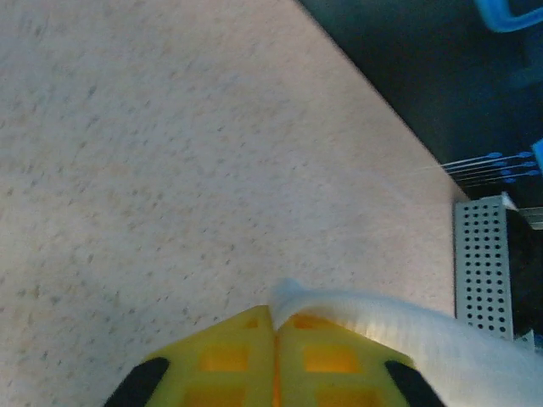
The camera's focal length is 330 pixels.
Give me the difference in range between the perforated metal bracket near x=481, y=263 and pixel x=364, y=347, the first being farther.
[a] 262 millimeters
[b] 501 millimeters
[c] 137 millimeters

b

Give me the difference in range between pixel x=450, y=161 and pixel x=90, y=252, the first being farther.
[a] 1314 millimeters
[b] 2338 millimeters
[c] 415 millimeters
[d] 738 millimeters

c

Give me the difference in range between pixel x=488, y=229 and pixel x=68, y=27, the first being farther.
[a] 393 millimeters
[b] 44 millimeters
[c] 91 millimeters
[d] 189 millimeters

a

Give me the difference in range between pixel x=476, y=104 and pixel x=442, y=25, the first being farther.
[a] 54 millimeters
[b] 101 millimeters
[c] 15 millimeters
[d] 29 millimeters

b

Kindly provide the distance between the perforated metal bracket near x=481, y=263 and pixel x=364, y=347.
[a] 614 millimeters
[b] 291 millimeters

a

